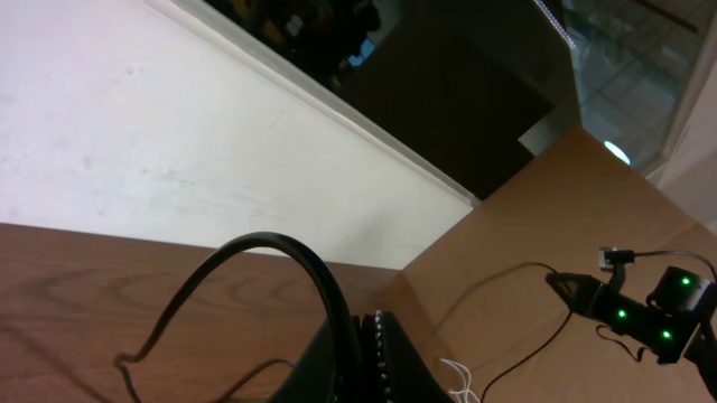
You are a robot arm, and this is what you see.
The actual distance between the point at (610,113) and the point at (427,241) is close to 3.18 m.
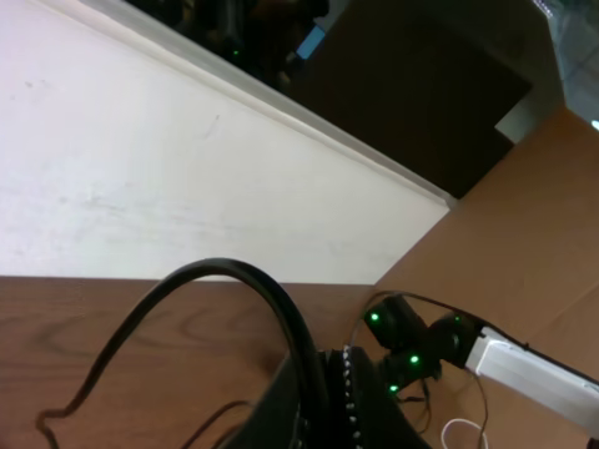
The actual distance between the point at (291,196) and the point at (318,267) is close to 0.33 m.
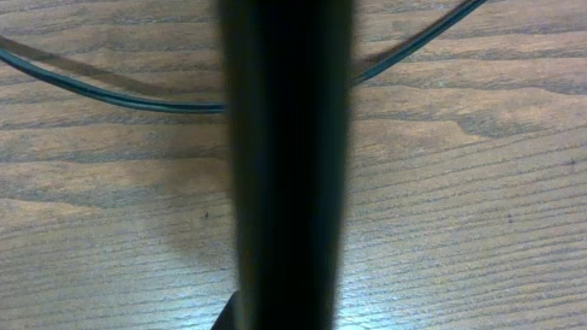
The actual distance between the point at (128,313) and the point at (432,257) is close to 0.13 m.
